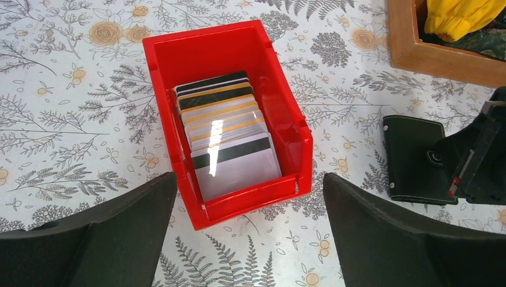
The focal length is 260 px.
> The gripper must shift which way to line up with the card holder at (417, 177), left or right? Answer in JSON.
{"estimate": "right"}
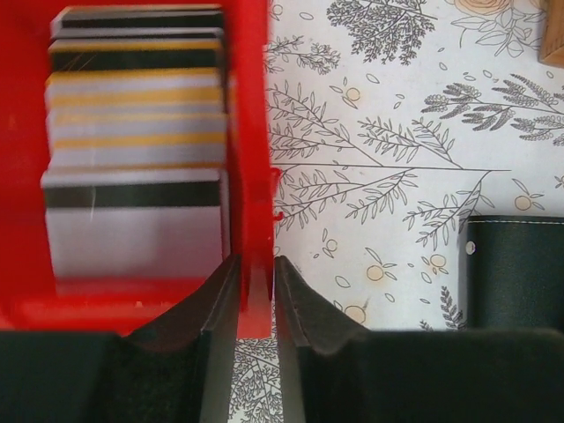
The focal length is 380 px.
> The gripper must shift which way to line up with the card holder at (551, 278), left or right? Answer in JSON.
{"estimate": "right"}
